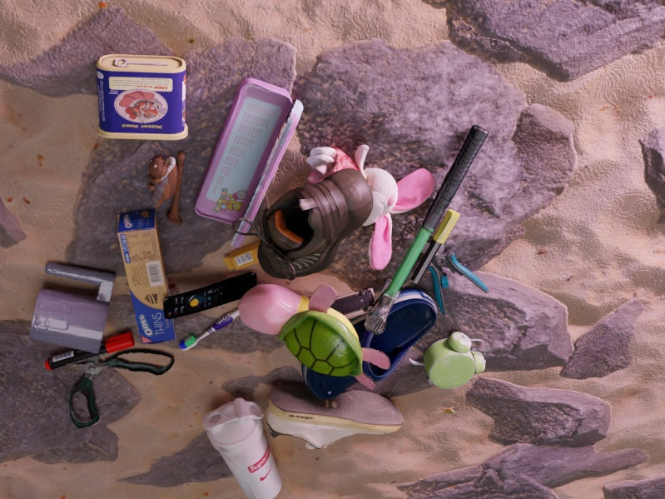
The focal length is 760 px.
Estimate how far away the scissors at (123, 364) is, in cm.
126.2
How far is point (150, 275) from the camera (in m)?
1.10
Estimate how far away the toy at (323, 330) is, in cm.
113.2
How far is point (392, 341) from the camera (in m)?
1.17
